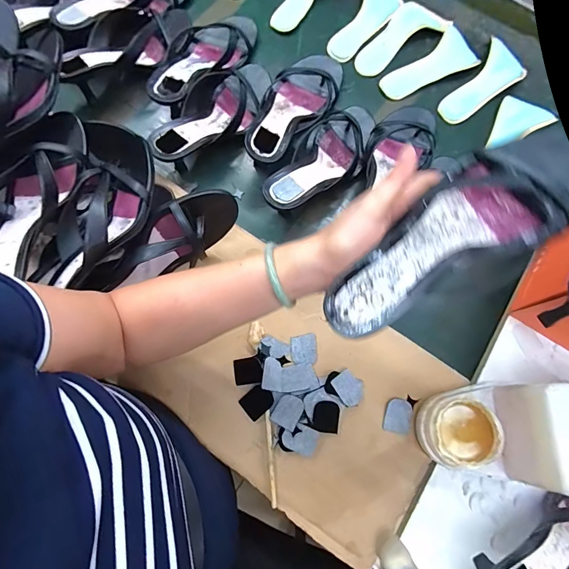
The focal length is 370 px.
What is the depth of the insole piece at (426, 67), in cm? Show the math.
Edges: (388, 98), (466, 41)
Physical size ≈ 16.0 cm
Apparent size = √((466 − 388)² + (98 − 41)²) = 97 px
Depth = focal length × physical size ÷ apparent size = 370 × 16.0 ÷ 97 = 61.0 cm
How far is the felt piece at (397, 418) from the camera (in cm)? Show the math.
Edges: (398, 398), (398, 434)
Physical size ≈ 4.3 cm
Apparent size = 434 − 398 = 36 px
Depth = focal length × physical size ÷ apparent size = 370 × 4.3 ÷ 36 = 44.2 cm
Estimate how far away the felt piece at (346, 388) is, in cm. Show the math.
Edges: (336, 375), (360, 401)
Physical size ≈ 4.2 cm
Apparent size = √((360 − 336)² + (401 − 375)²) = 35 px
Depth = focal length × physical size ÷ apparent size = 370 × 4.2 ÷ 35 = 44.4 cm
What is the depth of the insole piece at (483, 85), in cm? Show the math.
Edges: (440, 116), (512, 53)
Physical size ≈ 15.7 cm
Apparent size = √((512 − 440)² + (116 − 53)²) = 96 px
Depth = focal length × physical size ÷ apparent size = 370 × 15.7 ÷ 96 = 60.5 cm
